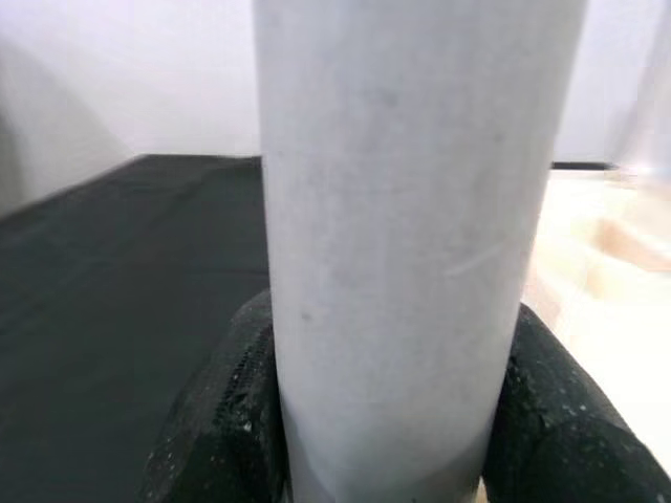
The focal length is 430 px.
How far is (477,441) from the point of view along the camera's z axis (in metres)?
0.064

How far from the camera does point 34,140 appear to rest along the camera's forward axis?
0.827m

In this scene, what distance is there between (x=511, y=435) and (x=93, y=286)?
39.5 cm

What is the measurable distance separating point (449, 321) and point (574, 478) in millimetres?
27

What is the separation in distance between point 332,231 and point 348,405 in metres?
0.024

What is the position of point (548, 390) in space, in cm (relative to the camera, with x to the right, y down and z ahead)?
(3.0, 2.0, 5.9)

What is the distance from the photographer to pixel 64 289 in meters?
0.370

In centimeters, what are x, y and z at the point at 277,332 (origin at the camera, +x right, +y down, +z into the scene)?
(-0.9, 1.3, 6.3)

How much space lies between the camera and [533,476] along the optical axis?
5.9 cm

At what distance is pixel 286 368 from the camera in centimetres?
6.2

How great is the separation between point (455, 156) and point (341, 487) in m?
0.051

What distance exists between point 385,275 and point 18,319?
385mm

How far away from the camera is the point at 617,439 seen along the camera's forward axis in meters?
0.055

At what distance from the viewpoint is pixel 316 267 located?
0.053 meters

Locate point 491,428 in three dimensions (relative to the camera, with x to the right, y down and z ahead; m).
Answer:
(0.024, 0.028, 0.066)

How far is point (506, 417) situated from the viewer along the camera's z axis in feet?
0.209

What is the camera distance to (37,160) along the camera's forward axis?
840 mm

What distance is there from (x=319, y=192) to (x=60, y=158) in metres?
0.972
